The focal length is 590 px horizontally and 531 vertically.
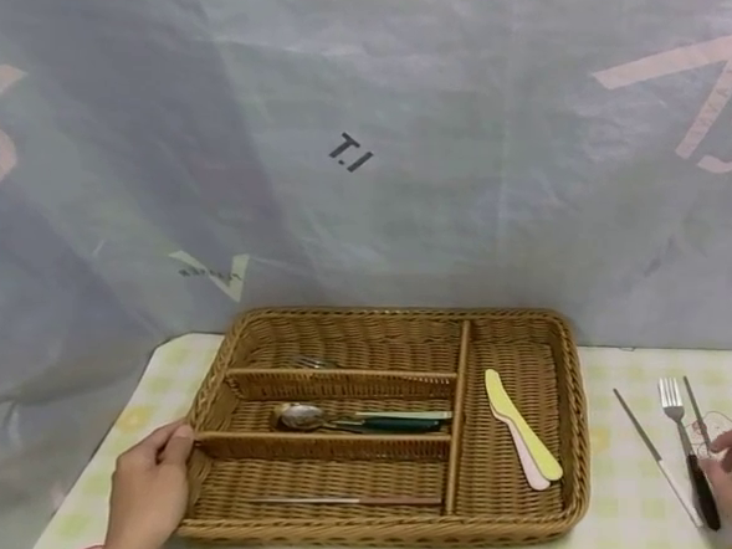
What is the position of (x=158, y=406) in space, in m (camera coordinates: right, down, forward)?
(-0.228, 0.168, 0.740)

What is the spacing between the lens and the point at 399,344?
738 millimetres

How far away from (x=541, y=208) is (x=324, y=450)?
14.00 inches

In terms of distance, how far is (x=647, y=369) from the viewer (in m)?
0.65

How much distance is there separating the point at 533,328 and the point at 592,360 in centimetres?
8.8

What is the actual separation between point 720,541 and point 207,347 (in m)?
0.64

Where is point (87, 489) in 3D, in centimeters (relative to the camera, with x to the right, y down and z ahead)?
(-27.5, 24.5, 67.5)

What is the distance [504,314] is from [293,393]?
260 millimetres

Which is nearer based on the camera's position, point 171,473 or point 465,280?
point 171,473

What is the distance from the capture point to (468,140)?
0.47 m

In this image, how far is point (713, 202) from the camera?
47.5 cm

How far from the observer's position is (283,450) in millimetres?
640

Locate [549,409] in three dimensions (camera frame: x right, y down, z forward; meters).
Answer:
(0.201, 0.168, 0.624)

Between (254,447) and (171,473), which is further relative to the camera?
(254,447)

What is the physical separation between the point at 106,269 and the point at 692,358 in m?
0.66

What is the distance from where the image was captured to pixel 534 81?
0.41 m

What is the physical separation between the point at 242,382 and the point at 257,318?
0.10 meters

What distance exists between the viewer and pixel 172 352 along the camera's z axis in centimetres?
80.5

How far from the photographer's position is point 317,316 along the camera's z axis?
75.4 centimetres

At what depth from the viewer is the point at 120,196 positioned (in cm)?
64.3
